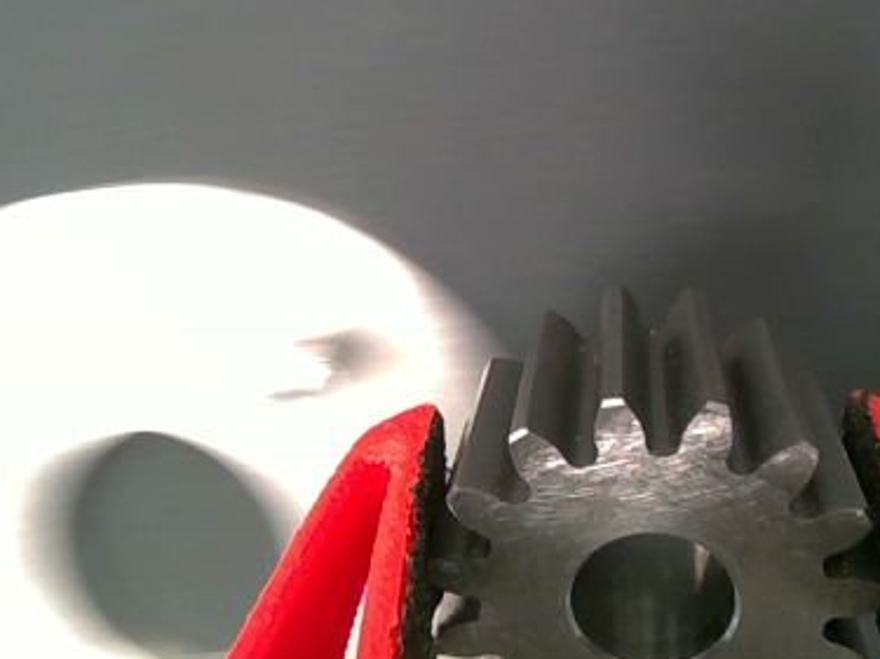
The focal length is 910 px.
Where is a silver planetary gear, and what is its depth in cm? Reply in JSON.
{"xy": [620, 566], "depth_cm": 8.7}
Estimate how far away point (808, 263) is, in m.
0.151
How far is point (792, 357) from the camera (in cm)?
9.0
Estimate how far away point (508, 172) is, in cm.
15.1
